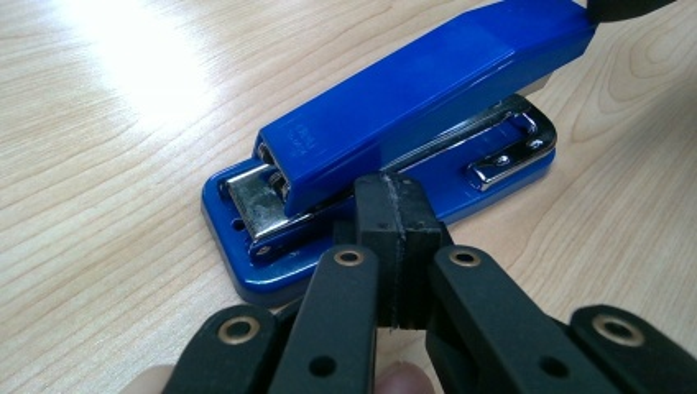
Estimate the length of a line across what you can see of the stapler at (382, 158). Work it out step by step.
Physical size: about 12.9 cm
Edge pixels: (220, 246), (582, 51)
Apparent size = sqrt((582 - 220)^2 + (246 - 51)^2) = 411 px
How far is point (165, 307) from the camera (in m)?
0.105
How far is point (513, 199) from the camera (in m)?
0.138
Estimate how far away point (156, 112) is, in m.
0.150
